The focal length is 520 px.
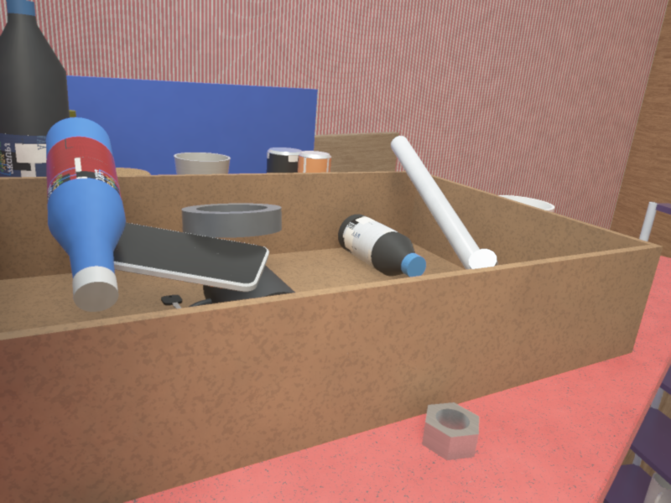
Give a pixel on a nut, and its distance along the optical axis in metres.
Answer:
(449,438), 0.370 metres

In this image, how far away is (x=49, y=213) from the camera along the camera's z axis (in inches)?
16.78

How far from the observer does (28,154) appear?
653 mm

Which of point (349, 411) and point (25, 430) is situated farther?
point (349, 411)

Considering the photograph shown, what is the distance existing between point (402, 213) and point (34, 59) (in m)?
0.547

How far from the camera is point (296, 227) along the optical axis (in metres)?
0.765

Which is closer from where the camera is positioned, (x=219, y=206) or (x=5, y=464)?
(x=5, y=464)

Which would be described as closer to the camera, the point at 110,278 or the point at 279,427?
the point at 279,427

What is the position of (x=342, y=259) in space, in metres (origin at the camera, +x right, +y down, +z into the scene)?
(0.010, 0.012, 0.763)

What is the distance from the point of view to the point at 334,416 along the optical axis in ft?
1.243

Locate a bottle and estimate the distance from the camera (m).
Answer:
(380, 246), 0.688 m

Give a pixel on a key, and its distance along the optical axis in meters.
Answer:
[172, 300], 0.578 meters

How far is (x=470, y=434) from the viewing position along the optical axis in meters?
0.373

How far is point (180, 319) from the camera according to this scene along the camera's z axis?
0.297 m

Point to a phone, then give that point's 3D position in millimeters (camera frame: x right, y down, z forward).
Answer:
(189, 257), at (-133, 6, 478)

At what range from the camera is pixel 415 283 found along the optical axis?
14.80 inches

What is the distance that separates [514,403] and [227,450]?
9.84 inches

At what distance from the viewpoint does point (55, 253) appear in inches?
24.38

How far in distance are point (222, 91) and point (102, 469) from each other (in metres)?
0.979

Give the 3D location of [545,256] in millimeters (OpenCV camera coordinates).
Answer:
(256, 6, 638)

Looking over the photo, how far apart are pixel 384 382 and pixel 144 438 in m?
0.172
